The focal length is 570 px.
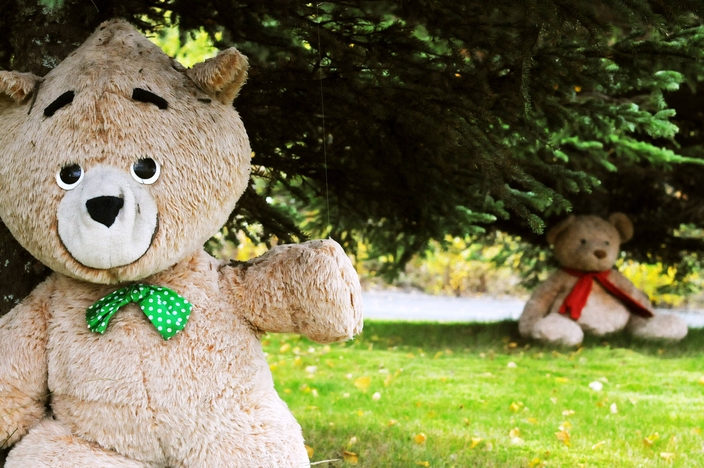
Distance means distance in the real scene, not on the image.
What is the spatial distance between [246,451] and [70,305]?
0.74 m

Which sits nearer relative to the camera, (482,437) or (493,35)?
(493,35)

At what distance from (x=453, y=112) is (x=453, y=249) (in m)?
10.5

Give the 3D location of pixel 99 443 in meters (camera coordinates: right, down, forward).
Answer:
(-0.79, 0.65, 1.78)

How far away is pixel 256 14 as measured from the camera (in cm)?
305

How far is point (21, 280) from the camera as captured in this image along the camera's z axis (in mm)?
2217

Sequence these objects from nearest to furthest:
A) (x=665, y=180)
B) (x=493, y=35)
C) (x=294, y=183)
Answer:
(x=493, y=35), (x=294, y=183), (x=665, y=180)

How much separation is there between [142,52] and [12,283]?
1.05m

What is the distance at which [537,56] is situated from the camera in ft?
8.85

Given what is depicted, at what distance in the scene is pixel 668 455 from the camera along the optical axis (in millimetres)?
3230

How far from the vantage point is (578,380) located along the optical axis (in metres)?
5.30

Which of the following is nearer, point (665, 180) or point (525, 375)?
point (525, 375)

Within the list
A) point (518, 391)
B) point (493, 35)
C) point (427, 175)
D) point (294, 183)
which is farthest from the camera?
point (518, 391)

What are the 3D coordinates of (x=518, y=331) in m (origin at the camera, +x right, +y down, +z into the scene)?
(2.33, 1.36, 7.98)

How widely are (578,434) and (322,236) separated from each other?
3.31 metres

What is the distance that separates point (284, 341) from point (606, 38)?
5.76m

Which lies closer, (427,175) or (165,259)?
(165,259)

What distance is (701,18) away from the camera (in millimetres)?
1798

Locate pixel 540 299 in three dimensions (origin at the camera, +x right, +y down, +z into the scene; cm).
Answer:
(245, 84, 741)

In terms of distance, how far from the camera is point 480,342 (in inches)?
296

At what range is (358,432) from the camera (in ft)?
11.8

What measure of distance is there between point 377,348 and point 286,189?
4.14 meters

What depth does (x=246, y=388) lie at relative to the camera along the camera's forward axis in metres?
1.85
